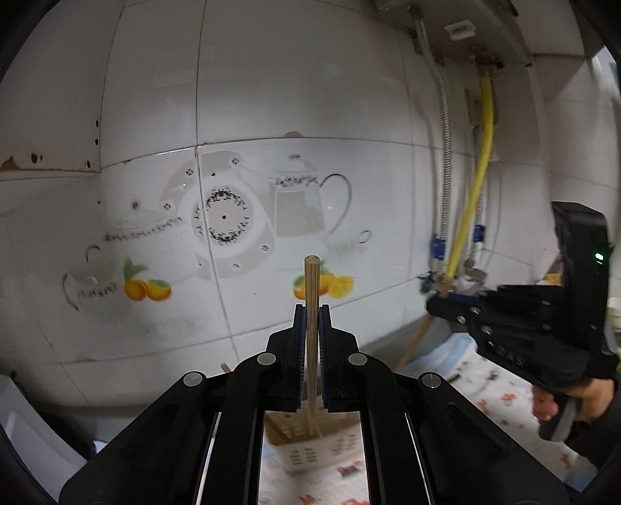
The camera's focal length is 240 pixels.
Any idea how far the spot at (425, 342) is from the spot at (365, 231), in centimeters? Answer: About 34.0 centimeters.
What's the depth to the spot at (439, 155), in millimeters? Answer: About 389 millimeters.
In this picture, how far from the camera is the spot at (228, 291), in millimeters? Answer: The camera is 290 millimeters from the spot at (228, 291).
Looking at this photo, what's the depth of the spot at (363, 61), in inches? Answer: About 10.9 inches from the camera.
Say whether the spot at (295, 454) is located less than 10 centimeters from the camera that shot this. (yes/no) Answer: No.
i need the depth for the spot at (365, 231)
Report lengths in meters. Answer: 0.357 meters or so.
